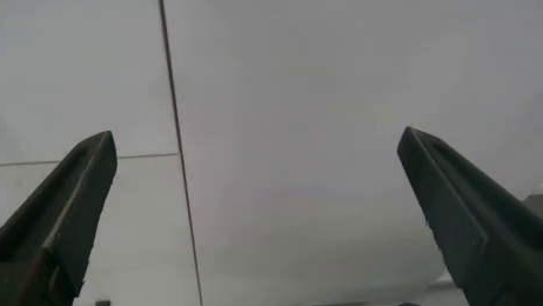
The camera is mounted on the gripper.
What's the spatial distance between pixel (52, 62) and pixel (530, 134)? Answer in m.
about 0.404 m
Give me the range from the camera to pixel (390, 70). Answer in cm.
about 28.0 cm
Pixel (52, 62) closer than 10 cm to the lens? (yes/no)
no
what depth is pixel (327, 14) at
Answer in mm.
about 233 mm
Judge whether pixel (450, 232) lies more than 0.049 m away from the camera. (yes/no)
yes
